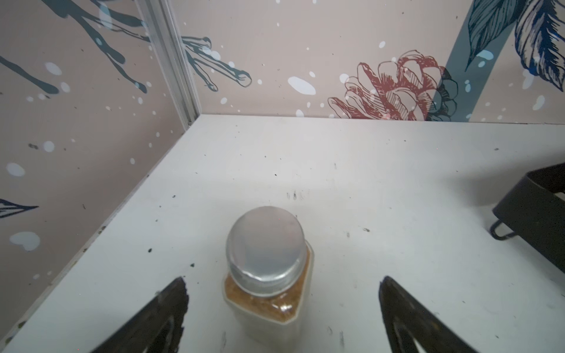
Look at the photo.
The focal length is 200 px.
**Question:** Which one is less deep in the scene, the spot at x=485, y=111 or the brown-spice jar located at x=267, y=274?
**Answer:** brown-spice jar located at x=267, y=274

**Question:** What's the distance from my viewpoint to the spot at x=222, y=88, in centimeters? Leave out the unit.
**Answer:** 46.3

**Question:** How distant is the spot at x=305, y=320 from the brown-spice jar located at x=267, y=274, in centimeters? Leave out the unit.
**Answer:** 11.7

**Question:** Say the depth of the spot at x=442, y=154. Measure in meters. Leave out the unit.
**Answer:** 0.330

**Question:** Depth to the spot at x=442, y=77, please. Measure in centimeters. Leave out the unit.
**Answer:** 39.8

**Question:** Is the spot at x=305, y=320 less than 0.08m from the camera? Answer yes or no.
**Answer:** no

